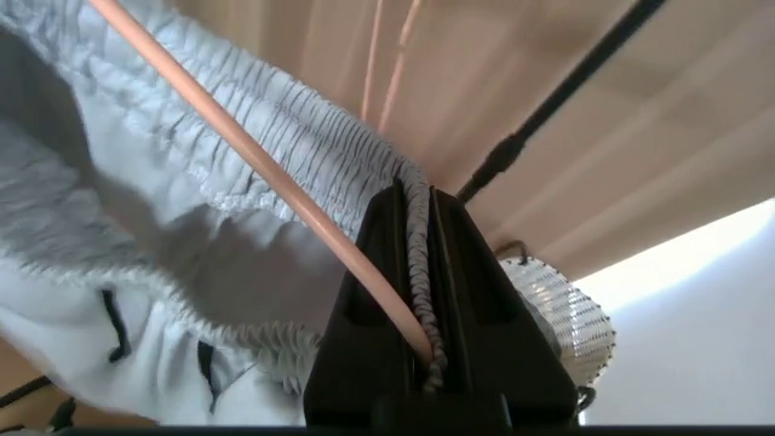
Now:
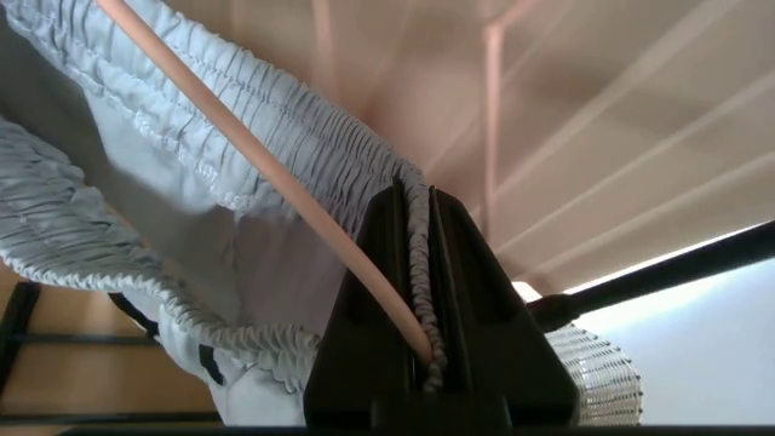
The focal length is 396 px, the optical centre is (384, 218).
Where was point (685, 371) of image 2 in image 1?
[665, 352]
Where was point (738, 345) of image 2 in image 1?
[714, 326]
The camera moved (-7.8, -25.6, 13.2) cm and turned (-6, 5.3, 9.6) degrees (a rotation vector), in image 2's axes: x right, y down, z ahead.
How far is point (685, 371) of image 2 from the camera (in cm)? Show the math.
Match in image 1: (665, 352)
Lens distortion: small
Without the rotation = (665, 352) rotated by (6, -5.3, -9.6) degrees = (621, 260)
Parallax in y = 260 - 371 = -111 px
Pixels from centre = 260 - 218 = 42 px
Depth = (focal length · move down - pixels from centre · move ahead) / parallax = (396 · (-25.6) - 42 · 13.2) / (-111) = (-10137.6 - 554.4) / (-111) = -10692 / (-111) = 96.3 cm
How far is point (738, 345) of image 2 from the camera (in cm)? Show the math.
Match in image 1: (714, 326)
Lens distortion: small
Without the rotation = (714, 326) rotated by (6, -5.3, -9.6) degrees = (661, 228)
Parallax in y = 228 - 345 = -117 px
Pixels from centre = 228 - 218 = 10 px
Depth = (focal length · move down - pixels from centre · move ahead) / parallax = (396 · (-25.6) - 10 · 13.2) / (-117) = (-10137.6 - 132) / (-117) = -10269.6 / (-117) = 87.8 cm
